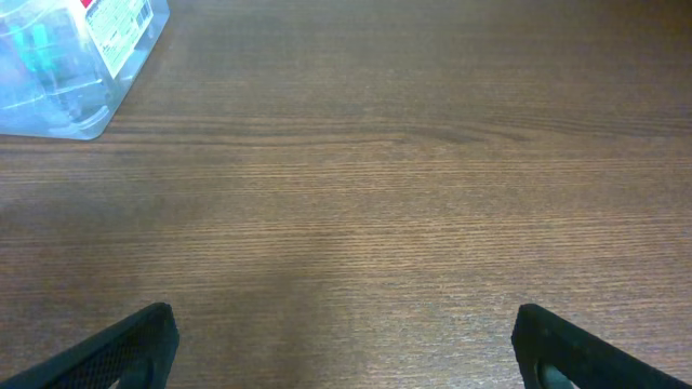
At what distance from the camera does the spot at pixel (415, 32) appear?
~0.339m

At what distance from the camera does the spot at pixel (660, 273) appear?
~0.214m

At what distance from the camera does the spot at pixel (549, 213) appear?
~0.233m

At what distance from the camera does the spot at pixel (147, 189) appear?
~0.223m

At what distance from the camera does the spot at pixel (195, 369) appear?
~0.169m

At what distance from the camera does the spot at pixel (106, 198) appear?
~0.217m

